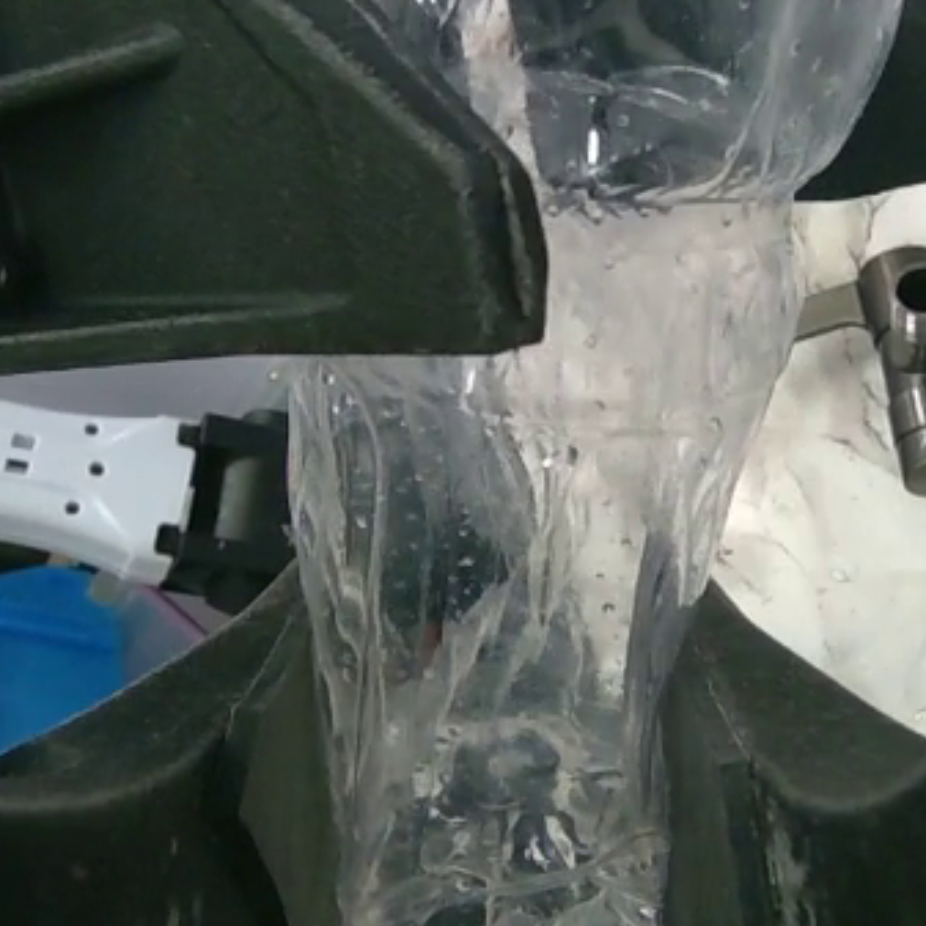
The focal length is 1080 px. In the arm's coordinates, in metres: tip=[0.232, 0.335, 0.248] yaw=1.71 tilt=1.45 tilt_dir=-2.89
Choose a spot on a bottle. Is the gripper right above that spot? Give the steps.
Bottle: at (487, 616)
Spot straight below the gripper: (518, 552)
Offset right in the image ~ 0.026 m (measured parallel to the ground, though from here the point appears left of the landing spot)
Offset up in the image ~ -0.023 m
Image right, in the arm's axes = (cos(yaw), sin(yaw)) = (cos(1.71), sin(1.71)) = (-0.139, 0.990)
Image up, in the arm's axes = (-sin(yaw), cos(yaw)) = (-0.990, -0.139)
Move = offset right * image right + offset up * image up = 0.026 * (-0.139, 0.990) + (-0.023) * (-0.990, -0.139) = (0.019, 0.029) m
Goal = tip + move = (0.232, 0.335) + (0.019, 0.029) = (0.251, 0.364) m
Length of the move = sqrt(0.019**2 + 0.029**2) = 0.035 m
Lined up (within 0.02 m)? 0.035 >= 0.02, so no
